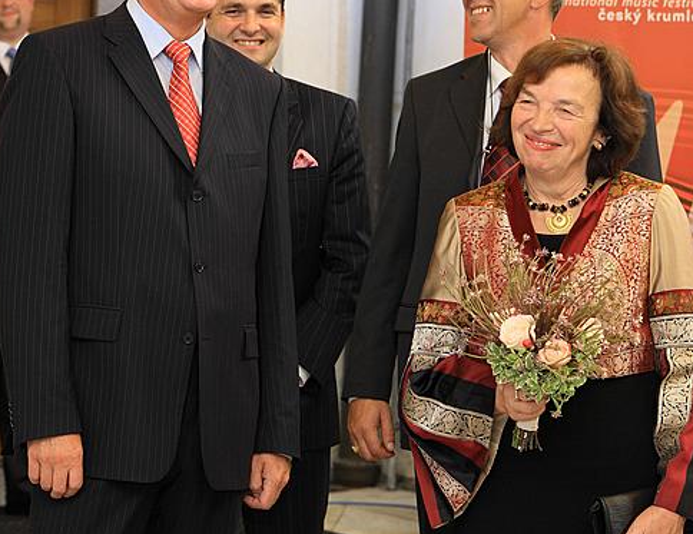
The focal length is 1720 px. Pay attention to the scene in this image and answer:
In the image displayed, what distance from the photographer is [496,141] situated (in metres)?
3.33

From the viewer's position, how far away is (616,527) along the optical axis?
10.1 feet

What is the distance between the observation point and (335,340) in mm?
3598

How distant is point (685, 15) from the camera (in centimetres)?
517

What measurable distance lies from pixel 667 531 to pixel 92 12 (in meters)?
4.21

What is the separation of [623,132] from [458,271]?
0.40m

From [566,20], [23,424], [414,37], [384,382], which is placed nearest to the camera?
[23,424]

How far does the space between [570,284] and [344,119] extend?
849 mm

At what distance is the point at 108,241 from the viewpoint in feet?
9.65

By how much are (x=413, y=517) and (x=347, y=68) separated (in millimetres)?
1796

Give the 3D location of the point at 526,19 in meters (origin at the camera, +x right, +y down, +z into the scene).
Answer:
(0.39, -0.53, 3.69)

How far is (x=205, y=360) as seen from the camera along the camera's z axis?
9.88 ft

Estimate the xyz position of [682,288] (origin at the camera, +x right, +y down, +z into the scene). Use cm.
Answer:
(60, 4, 306)

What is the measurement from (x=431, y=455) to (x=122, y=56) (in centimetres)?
92

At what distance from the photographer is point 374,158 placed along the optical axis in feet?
22.4

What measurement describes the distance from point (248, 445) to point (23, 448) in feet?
1.33

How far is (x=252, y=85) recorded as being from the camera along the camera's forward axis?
320 cm

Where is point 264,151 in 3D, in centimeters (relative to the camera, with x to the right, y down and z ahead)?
(-15, -21, 316)

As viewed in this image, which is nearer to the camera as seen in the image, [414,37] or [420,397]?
[420,397]

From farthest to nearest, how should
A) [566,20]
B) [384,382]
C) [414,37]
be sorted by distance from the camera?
[414,37]
[566,20]
[384,382]

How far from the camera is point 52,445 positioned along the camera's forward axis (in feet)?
9.50

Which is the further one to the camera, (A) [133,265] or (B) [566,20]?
(B) [566,20]

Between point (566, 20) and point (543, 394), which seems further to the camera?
point (566, 20)
